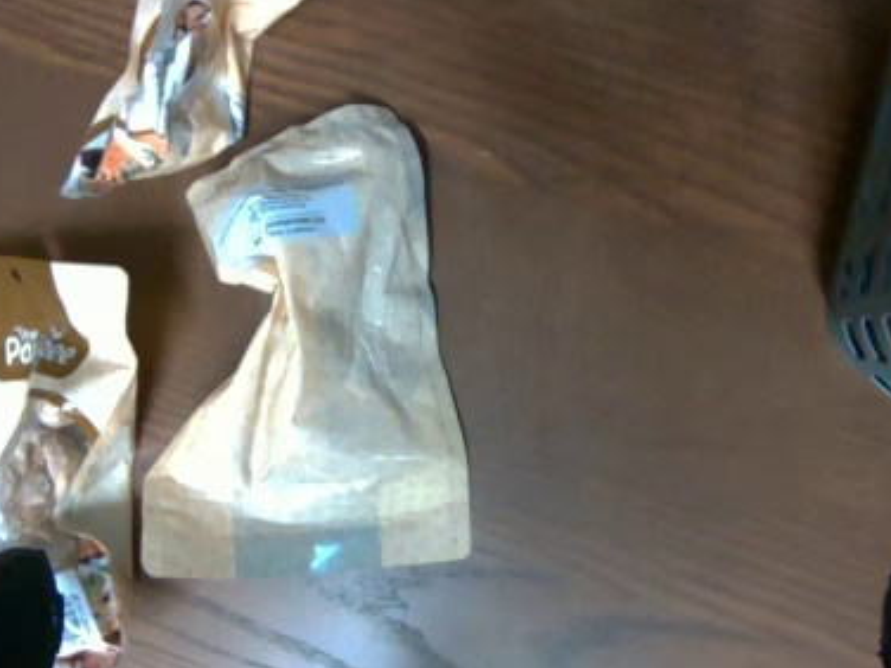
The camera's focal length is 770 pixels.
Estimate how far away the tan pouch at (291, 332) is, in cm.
36.6
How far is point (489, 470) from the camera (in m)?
0.38
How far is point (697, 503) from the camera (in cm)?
37.3
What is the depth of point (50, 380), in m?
0.36
